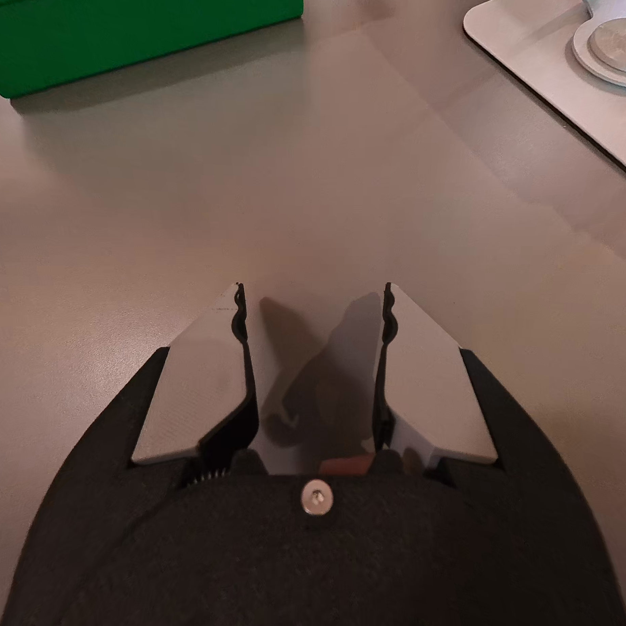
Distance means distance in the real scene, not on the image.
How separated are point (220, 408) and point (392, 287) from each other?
9.0 centimetres

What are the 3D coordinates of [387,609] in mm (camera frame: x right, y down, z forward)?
(10, 41, 39)

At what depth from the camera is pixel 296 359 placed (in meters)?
0.154

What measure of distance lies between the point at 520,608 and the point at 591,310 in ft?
0.593

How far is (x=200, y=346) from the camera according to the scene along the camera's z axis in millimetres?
91

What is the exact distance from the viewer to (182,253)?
17.7 cm

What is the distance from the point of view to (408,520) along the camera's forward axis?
47mm

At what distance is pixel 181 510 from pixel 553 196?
25.2cm

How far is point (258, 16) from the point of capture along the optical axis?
23.3cm

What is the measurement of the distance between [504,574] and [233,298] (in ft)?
0.352

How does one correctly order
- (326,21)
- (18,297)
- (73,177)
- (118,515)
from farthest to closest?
1. (326,21)
2. (73,177)
3. (18,297)
4. (118,515)

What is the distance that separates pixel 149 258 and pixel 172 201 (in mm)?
45

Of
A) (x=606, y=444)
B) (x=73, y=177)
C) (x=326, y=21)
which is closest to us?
(x=606, y=444)

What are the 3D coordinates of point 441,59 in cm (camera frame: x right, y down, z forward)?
(10.7, -21.2, 22.5)

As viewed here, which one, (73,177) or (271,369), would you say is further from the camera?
(73,177)

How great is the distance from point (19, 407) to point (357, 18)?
38.8cm

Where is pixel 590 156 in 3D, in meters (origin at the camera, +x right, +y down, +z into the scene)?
(0.195, -0.110, 0.188)

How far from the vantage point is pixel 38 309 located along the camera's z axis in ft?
0.554

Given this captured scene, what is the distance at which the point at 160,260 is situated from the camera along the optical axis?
6.94 inches

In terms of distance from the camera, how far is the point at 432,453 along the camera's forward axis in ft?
0.202

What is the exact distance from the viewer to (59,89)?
0.751ft

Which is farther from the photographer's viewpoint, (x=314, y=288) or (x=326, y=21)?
(x=326, y=21)
